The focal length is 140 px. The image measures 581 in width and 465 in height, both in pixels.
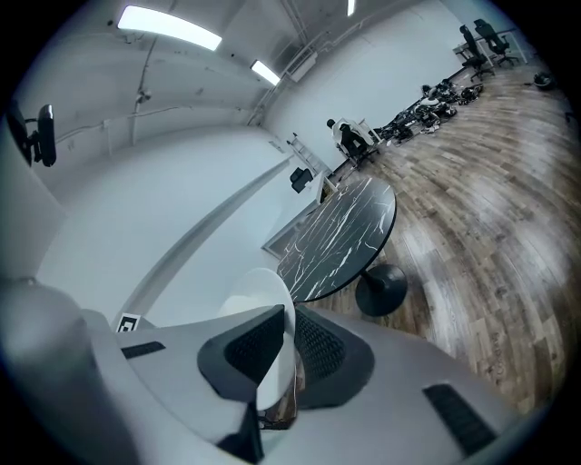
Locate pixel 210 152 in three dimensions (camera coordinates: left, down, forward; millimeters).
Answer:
(1311, -1344, 1822)

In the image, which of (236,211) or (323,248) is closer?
(323,248)

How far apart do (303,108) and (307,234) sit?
174.99 inches

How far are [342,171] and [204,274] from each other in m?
4.112

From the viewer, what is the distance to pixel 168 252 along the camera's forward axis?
3.080ft

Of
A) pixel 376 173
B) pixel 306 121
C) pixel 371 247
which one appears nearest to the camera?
pixel 371 247

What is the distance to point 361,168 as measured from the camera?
2698 millimetres

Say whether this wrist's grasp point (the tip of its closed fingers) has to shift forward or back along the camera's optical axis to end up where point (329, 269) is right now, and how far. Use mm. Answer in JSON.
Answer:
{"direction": "forward", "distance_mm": 375}

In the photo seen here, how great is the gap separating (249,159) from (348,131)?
1.981 m

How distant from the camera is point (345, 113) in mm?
2980

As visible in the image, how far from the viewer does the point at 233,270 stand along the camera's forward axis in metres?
1.371

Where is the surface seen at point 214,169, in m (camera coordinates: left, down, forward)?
(1.112, -0.957, 1.724)

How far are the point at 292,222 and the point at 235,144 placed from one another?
7.398 feet

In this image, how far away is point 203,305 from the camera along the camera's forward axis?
3.332 feet

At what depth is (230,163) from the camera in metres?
2.001

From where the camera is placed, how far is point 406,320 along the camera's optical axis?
0.619m

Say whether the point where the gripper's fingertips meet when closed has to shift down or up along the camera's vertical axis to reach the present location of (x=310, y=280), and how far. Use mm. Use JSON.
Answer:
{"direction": "down", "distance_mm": 127}

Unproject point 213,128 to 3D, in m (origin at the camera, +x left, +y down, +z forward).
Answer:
(1.619, -2.232, 2.202)

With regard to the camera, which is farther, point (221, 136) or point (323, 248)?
point (221, 136)

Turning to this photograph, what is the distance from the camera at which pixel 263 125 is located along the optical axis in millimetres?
3785

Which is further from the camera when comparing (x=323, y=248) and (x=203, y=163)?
(x=203, y=163)

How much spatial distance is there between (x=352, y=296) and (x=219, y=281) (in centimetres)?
125.0

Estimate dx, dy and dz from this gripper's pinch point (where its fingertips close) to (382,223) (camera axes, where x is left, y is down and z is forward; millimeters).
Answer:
(-308, -91, 296)

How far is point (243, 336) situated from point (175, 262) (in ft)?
4.654

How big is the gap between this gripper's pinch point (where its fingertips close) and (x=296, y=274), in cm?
56.6

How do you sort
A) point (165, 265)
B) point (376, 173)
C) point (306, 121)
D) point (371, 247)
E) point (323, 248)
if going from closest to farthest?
point (371, 247), point (323, 248), point (165, 265), point (376, 173), point (306, 121)

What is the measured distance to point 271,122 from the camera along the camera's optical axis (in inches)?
144.38
